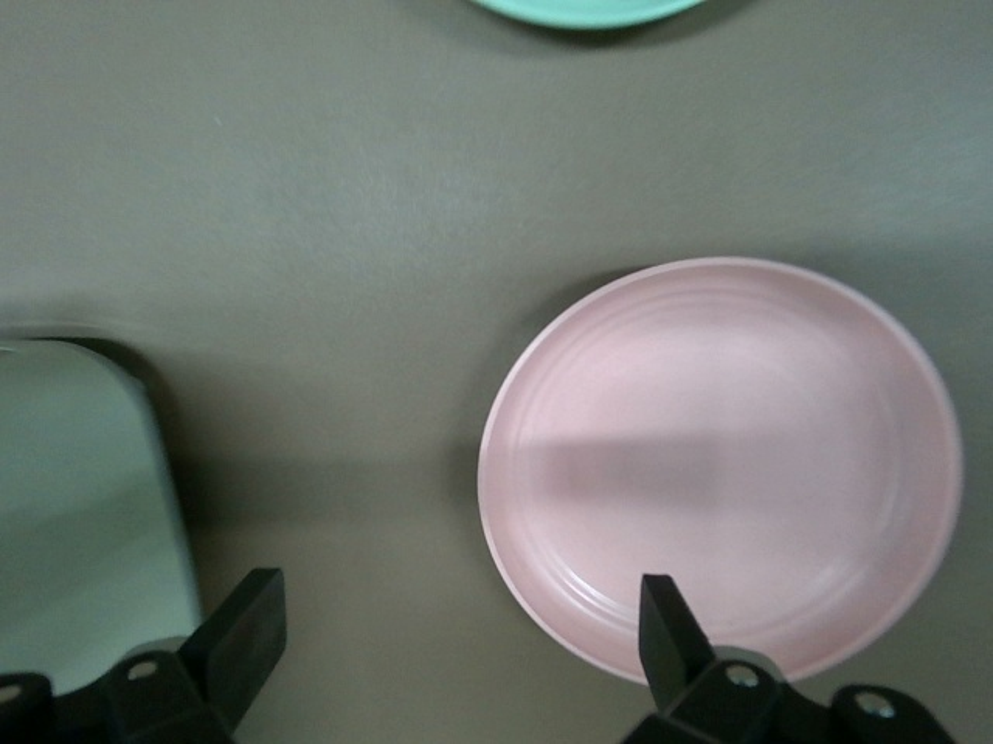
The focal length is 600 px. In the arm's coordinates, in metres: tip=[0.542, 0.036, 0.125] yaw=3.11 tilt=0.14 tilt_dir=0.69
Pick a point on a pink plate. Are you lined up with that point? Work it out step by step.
Pink plate: at (722, 465)
Going straight down, the gripper lands at: (505, 467)
Offset right in the image ≈ 0.100 m
Offset up in the image ≈ -0.003 m
Image right, in the arm's axes = (cos(yaw), sin(yaw)) = (cos(3.11), sin(3.11)) = (-1.000, 0.032)
Image up, in the arm's axes = (-sin(yaw), cos(yaw)) = (-0.032, -1.000)
Move = offset right × image right + offset up × image up = 0.100 × (-1.000, 0.032) + (-0.003) × (-0.032, -1.000) = (-0.100, 0.006) m
Target = tip + move = (0.542, 0.036) + (-0.100, 0.006) = (0.442, 0.042) m
Length of the move = √((-0.100)² + 0.006²) = 0.100 m
Lined up (within 0.02 m)? 0.100 ≥ 0.02, so no
